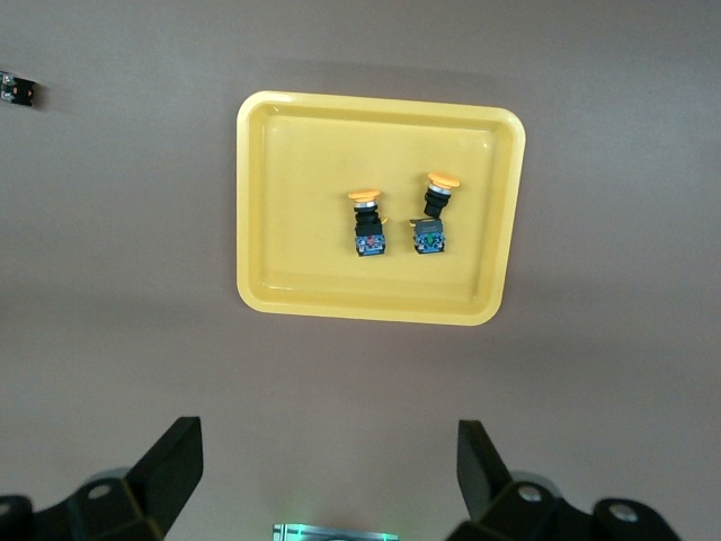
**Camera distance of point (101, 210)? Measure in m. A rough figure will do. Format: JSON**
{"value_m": 0.55}

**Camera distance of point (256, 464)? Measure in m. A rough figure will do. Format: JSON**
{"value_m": 0.64}

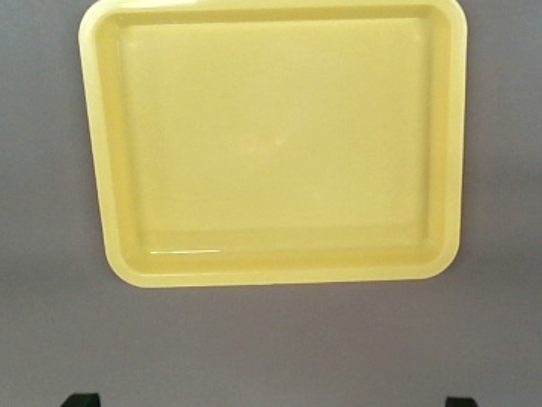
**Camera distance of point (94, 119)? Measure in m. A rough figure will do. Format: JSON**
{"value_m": 0.53}

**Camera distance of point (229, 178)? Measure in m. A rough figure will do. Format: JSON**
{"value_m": 0.56}

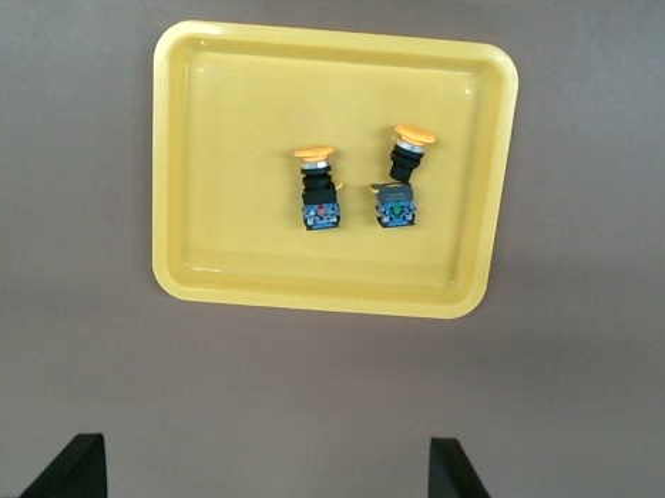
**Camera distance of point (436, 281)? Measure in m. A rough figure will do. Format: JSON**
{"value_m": 0.58}

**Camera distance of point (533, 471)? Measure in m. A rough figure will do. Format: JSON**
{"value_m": 0.64}

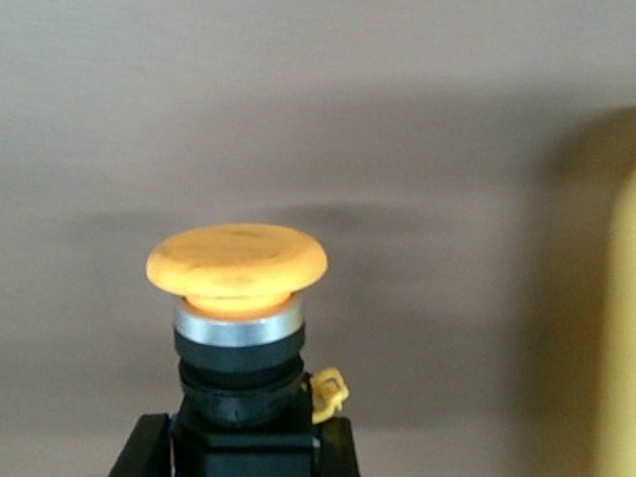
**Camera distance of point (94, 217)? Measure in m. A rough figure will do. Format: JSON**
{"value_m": 0.21}

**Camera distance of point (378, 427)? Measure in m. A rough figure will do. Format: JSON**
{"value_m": 0.23}

